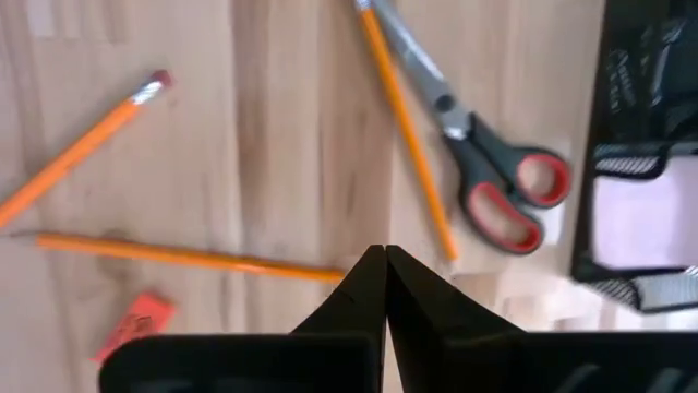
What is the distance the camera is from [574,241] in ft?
0.82

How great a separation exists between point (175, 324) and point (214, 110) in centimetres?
12.0

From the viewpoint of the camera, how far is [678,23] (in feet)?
0.72

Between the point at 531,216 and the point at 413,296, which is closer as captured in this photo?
the point at 413,296

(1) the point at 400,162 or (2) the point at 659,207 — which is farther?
(2) the point at 659,207

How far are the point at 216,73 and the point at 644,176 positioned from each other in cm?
27.3

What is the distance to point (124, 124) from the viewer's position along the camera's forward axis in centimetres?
17.0

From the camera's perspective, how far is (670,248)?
0.24 meters

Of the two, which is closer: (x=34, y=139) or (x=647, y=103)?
(x=34, y=139)

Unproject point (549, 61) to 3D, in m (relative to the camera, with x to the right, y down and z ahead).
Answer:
(0.120, -0.084, 0.218)

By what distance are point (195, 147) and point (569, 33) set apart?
0.23 meters

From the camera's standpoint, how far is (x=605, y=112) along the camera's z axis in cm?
22.2

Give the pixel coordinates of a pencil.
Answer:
[410, 130]

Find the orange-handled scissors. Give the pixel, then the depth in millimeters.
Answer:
(480,179), 214 millimeters

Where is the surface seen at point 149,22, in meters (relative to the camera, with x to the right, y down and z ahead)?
(-0.096, -0.082, 0.164)

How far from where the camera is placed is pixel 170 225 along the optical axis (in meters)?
0.18

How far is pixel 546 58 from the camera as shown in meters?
0.22

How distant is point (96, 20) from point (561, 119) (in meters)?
0.26

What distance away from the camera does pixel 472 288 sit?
0.787ft
